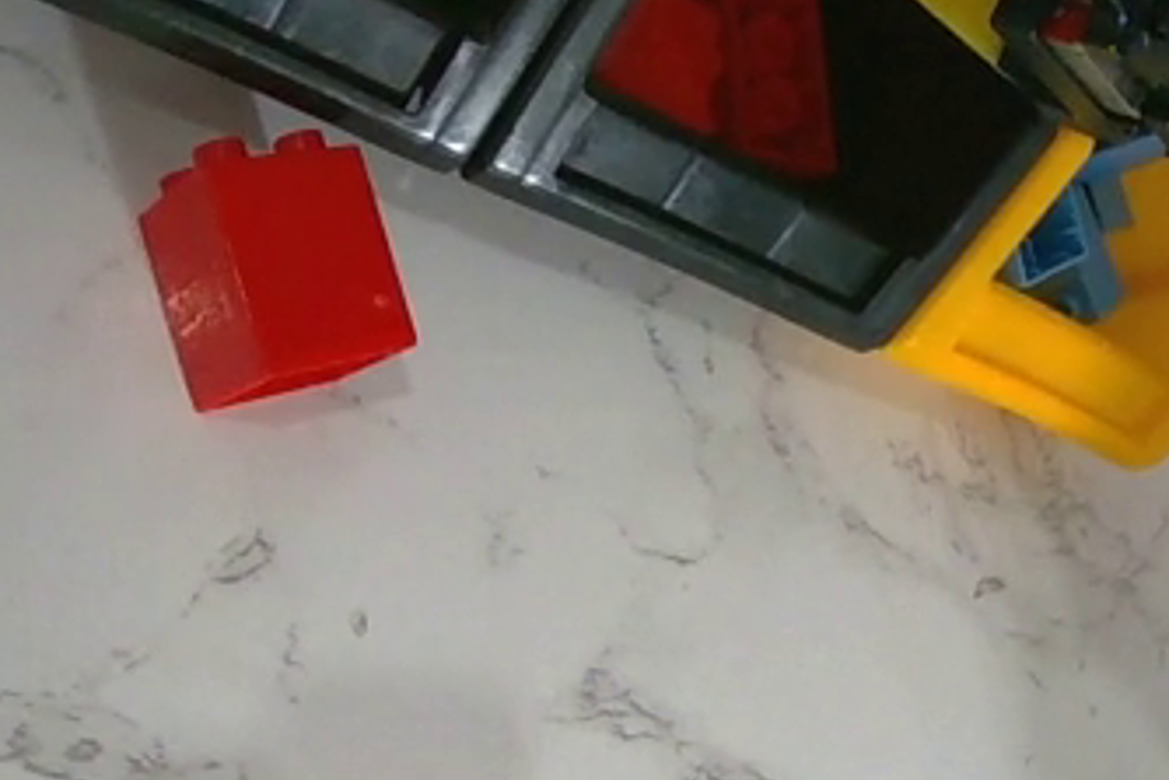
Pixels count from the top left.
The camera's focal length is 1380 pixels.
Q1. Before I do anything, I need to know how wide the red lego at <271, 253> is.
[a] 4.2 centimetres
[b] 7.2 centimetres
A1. a

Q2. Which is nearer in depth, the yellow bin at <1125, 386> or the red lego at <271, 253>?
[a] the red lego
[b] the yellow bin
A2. a

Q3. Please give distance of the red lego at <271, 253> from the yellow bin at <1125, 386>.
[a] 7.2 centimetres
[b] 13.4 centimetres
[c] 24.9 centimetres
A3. c

